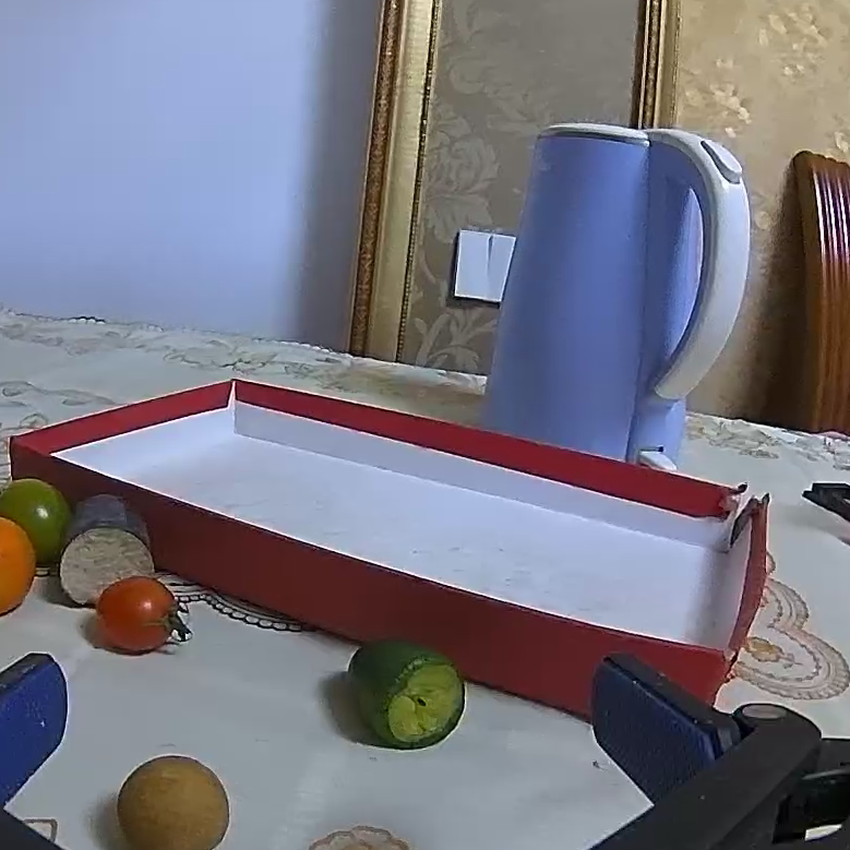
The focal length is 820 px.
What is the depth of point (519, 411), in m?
0.545
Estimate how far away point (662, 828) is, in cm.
6.5
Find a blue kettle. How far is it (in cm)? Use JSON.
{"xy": [633, 239], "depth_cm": 48.6}
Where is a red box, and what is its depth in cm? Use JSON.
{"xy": [524, 559], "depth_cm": 37.2}
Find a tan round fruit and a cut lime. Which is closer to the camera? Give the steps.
Tan round fruit: pixel (172, 805), depth ≈ 17.3 cm
Cut lime: pixel (408, 692), depth ≈ 22.8 cm
Compare the depths: 17.3 < 22.8
Closer: tan round fruit
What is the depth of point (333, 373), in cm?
74.5
